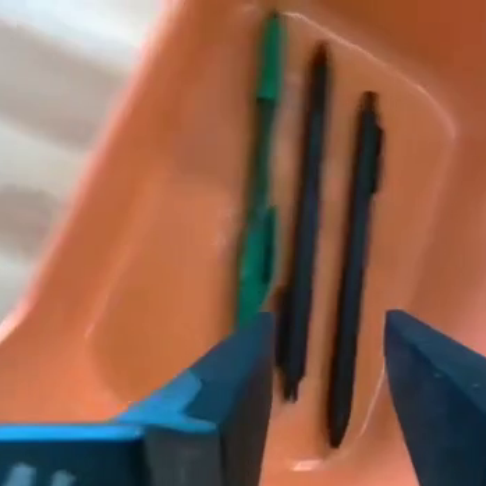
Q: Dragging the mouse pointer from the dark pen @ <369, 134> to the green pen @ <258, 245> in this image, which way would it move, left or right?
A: left
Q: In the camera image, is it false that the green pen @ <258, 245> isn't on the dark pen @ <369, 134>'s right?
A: no
